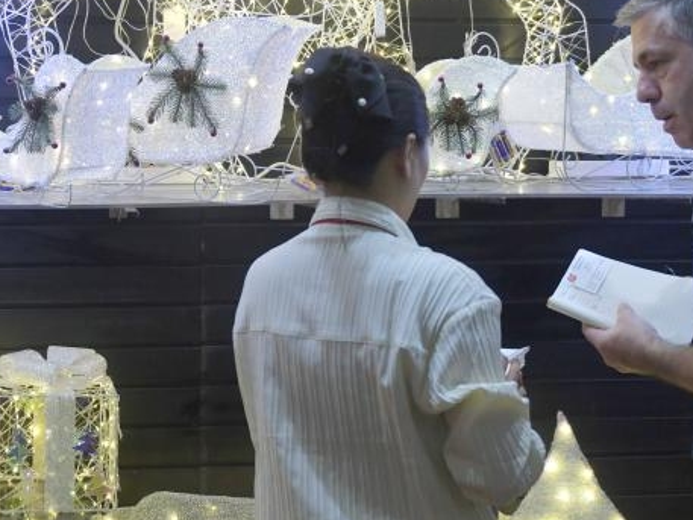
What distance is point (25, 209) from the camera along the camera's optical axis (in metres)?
3.69

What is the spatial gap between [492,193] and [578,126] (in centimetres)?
31

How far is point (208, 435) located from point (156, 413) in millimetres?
166

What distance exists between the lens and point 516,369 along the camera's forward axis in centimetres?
219

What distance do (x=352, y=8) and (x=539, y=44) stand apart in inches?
21.7

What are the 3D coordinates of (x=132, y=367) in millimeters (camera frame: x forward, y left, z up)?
(3991, 628, -315)

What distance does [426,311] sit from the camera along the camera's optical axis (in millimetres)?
1884

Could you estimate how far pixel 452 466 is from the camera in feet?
6.31

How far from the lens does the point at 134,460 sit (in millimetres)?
4010

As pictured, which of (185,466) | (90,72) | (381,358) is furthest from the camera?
(185,466)

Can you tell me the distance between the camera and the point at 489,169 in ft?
11.9

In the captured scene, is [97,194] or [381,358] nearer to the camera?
[381,358]

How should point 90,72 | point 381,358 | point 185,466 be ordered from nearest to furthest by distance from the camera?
1. point 381,358
2. point 90,72
3. point 185,466

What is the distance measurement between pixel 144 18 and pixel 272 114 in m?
0.80

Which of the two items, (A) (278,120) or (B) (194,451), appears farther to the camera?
(B) (194,451)

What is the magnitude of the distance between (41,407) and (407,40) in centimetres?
154

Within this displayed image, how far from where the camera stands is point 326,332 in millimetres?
1918

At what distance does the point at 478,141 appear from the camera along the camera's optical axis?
3.53m

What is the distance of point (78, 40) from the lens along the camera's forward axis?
3.96 m

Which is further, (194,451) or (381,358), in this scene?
(194,451)

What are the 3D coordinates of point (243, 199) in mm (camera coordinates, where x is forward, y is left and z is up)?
(3380, 258, 152)

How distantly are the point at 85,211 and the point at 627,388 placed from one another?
1744 mm

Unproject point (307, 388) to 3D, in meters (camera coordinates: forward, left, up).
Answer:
(1.94, 0.06, -0.18)
